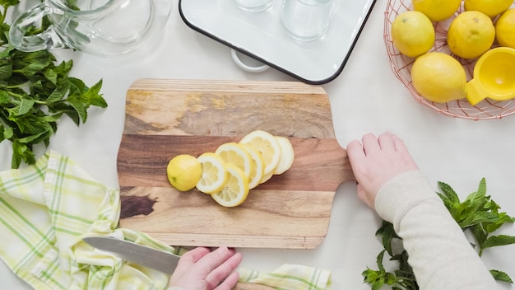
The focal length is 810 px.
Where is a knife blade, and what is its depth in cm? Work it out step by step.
Pixel: (136, 253)
Endpoints: (83, 238), (176, 265)
Size in the image = √((176 - 83)² + (265 - 238)²) = 97 px
Physical size ≈ 13.5 cm
Distance from the camera = focal length × physical size / size in the image = 810 × 13.5 / 97 = 112.7 cm
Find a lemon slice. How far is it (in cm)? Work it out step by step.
Pixel: (265, 148)
Endpoints: (252, 131), (276, 166)
Size in the image = √((276 - 252)² + (166 - 131)²) = 42 px
Physical size ≈ 5.9 cm
Distance from the camera = focal length × physical size / size in the image = 810 × 5.9 / 42 = 113.8 cm
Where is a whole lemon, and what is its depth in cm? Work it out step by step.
Pixel: (438, 77)
Endpoints: (413, 63), (464, 91)
Size in the image = √((464 - 413)² + (91 - 63)²) = 58 px
Physical size ≈ 7.9 cm
Distance from the camera = focal length × physical size / size in the image = 810 × 7.9 / 58 = 110.3 cm
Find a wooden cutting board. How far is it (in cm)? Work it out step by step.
Pixel: (212, 127)
Endpoints: (118, 152), (352, 175)
Size in the image = √((352 - 118)² + (175 - 152)²) = 235 px
Physical size ≈ 33.6 cm
Distance from the camera = focal length × physical size / size in the image = 810 × 33.6 / 235 = 115.8 cm
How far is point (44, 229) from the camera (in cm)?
117.1
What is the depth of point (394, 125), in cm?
118.6
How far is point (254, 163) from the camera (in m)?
1.116
